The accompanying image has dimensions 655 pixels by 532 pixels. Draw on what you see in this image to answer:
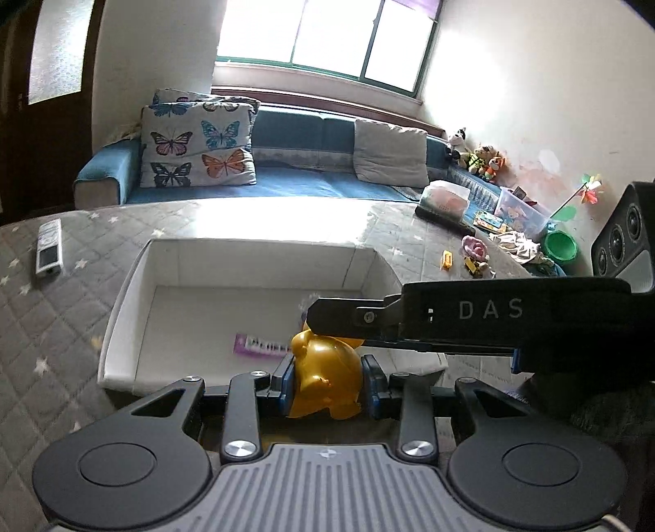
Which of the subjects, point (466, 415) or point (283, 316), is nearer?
point (466, 415)

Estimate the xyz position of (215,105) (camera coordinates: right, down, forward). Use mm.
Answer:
(-589, -943, 1284)

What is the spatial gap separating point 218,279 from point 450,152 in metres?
2.446

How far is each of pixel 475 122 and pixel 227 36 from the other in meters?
2.219

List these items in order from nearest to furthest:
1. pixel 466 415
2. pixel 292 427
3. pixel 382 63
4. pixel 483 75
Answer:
pixel 466 415, pixel 292 427, pixel 483 75, pixel 382 63

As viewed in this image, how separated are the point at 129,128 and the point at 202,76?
21.25 inches

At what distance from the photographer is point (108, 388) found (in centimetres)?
15.9

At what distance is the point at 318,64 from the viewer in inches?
86.02

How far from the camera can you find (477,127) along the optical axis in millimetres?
2134

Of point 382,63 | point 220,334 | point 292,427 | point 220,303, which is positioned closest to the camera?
point 292,427

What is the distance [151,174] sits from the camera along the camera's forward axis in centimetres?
123.3

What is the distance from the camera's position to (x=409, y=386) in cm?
9.5

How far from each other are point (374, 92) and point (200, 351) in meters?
2.884

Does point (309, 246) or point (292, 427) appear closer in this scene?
point (292, 427)

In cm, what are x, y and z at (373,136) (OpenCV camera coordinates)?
(29.8, -103.9, 188.9)

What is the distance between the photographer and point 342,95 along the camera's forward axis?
7.534 feet

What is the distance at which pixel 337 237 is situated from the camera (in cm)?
52.7

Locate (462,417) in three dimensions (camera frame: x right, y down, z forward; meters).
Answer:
(0.039, 0.038, 0.079)

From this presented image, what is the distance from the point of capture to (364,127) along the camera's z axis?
6.084ft

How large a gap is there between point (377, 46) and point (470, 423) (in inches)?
126.23

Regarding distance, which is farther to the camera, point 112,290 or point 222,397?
point 112,290

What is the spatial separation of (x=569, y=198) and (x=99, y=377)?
2.384 metres

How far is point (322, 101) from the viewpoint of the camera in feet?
6.466
